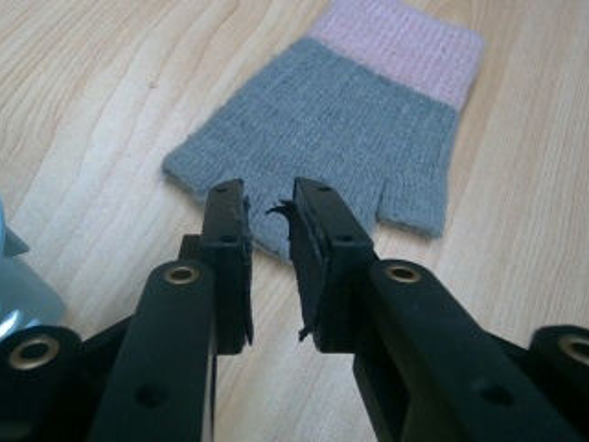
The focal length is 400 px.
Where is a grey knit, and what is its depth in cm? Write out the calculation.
Location: (321, 122)
Endpoints: (218, 111), (442, 218)
Span in pixels = sqrt((442 - 218)^2 + (218 - 111)^2) = 248 px
Physical span: about 10.9 cm
Depth = focal length * physical span / span in pixels = 400 * 10.9 / 248 = 17.6 cm
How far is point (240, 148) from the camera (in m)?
0.175
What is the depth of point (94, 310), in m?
0.146
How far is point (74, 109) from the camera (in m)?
0.181
